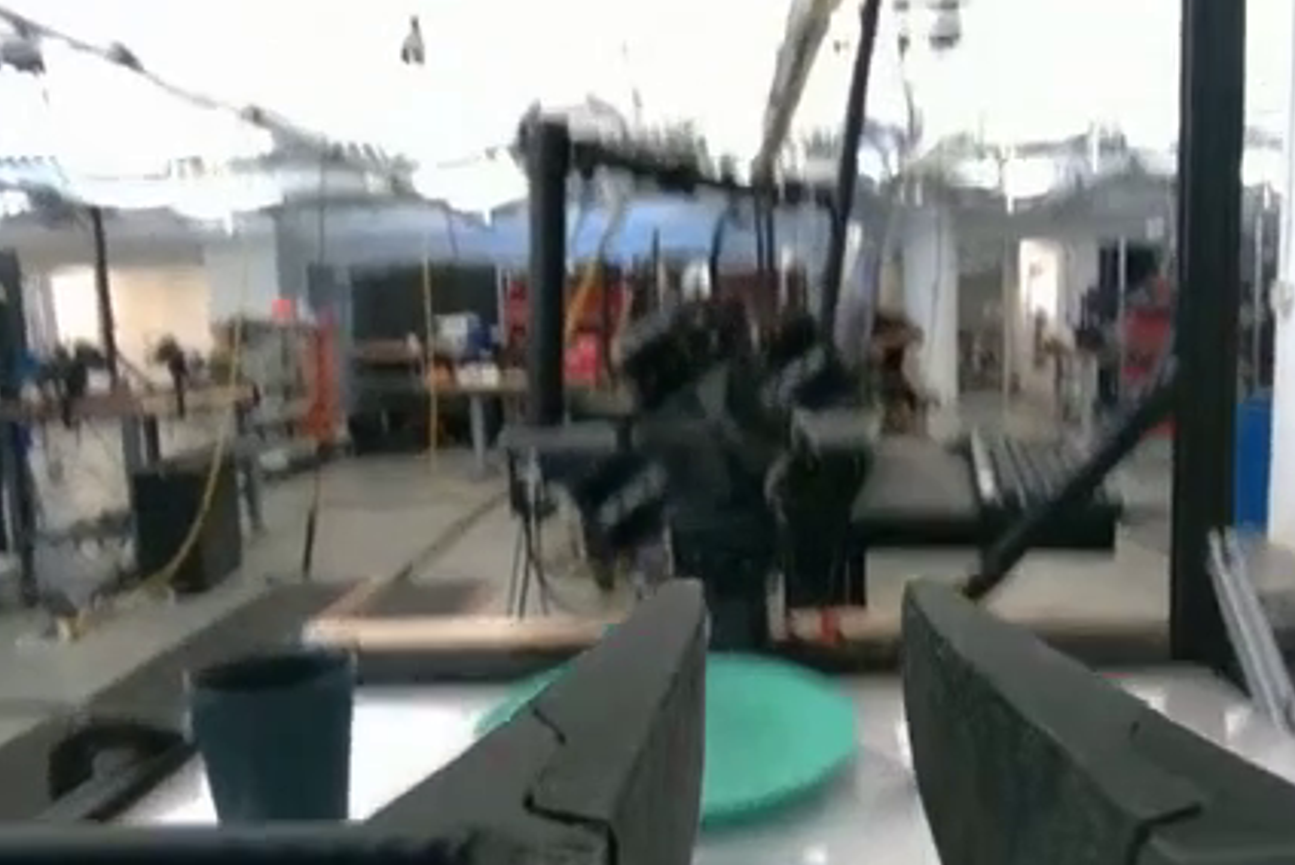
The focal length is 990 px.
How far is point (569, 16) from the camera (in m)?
4.317
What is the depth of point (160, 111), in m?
4.340
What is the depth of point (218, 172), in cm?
442.4
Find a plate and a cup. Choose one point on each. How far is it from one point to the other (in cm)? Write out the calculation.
Plate: at (752, 732), depth ≈ 56.7 cm
Cup: at (273, 732), depth ≈ 48.5 cm
Difference across the image ≈ 24.0 cm
Depth difference = 56.7 - 48.5 = 8.2 cm
Straight-line distance = sqrt(difference across the image^2 + depth difference^2) = sqrt(24.0^2 + 8.2^2) = 25.4 cm
